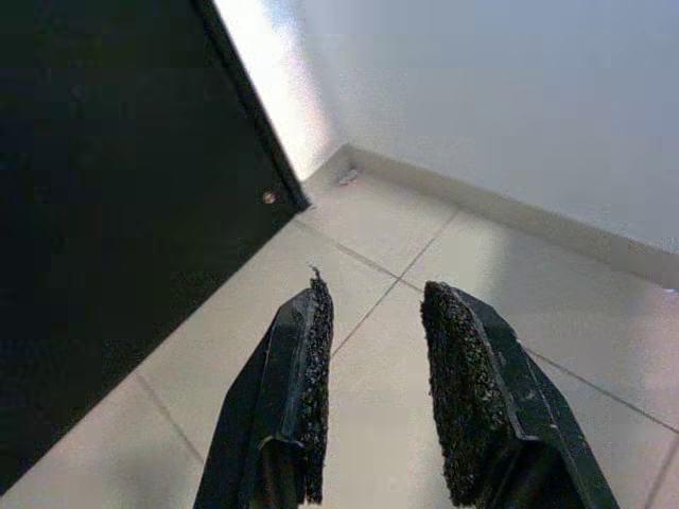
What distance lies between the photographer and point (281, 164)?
112.4 centimetres

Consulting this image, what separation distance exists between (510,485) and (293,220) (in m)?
1.175

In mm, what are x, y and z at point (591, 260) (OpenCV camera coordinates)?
(525, 28, 892)

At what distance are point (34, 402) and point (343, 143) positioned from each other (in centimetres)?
97.9

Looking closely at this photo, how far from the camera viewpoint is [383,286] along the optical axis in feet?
3.245

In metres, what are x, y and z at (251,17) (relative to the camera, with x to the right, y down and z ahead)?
(-0.201, -0.515, 0.951)

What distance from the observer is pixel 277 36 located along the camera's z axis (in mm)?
1004

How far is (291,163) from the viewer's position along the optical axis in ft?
3.783

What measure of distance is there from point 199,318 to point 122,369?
8.30 inches

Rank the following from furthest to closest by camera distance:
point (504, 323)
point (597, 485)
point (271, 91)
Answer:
1. point (271, 91)
2. point (504, 323)
3. point (597, 485)

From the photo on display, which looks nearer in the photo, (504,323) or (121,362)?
(504,323)

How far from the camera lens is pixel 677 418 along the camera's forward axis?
692 millimetres

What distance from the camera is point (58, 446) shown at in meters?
0.955

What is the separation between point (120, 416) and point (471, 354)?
1.091 meters

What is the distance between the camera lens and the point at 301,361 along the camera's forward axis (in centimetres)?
7.9

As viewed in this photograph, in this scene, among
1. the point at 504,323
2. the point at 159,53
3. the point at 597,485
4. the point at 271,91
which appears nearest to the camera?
the point at 597,485

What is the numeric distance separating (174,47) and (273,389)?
37.27 inches

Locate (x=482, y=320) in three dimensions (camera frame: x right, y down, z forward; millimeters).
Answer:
(28, 15, 85)

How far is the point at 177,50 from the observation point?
85.9cm

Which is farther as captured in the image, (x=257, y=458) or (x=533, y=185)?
(x=533, y=185)

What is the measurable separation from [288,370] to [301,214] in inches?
45.87

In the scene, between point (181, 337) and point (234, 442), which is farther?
point (181, 337)

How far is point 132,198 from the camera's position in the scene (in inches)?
35.11
